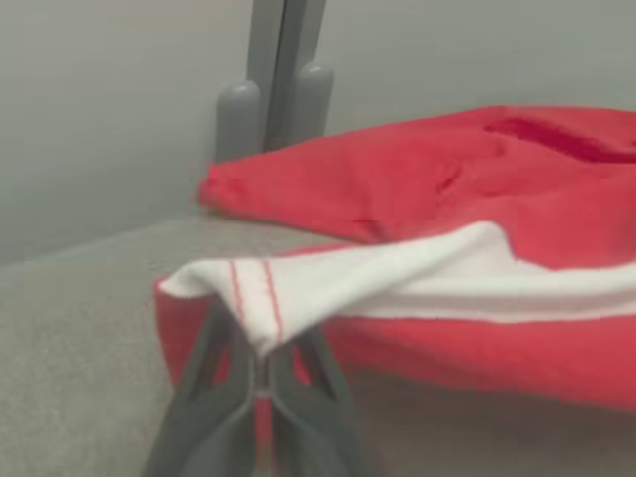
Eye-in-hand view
(1) closer to camera: the spot at (x=479, y=437) or the spot at (x=85, y=467)?
Solution: The spot at (x=85, y=467)
(2) is the camera less than 500 mm away from the spot at (x=542, y=437)
Solution: Yes
(3) How far does the spot at (x=555, y=460) sit from the spot at (x=85, y=467)?
Solution: About 145 mm
(4) Pick the farther one: the spot at (x=555, y=460) or the spot at (x=89, y=475).
Solution: The spot at (x=555, y=460)
